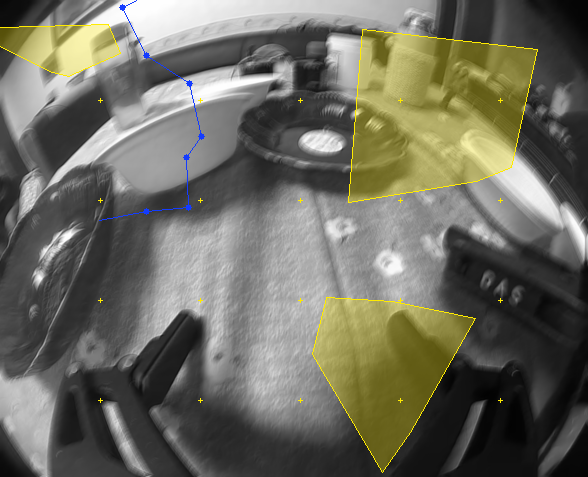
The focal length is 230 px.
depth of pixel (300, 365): 10.0 cm.
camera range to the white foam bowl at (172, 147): 11.4 cm.
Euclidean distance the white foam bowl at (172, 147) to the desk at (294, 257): 10.2 cm.
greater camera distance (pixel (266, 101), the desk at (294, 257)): Pixel (266, 101).
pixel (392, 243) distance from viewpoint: 14.1 cm.
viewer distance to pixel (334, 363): 10.1 cm.
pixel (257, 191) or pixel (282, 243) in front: Pixel (282, 243).
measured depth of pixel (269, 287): 12.4 cm.
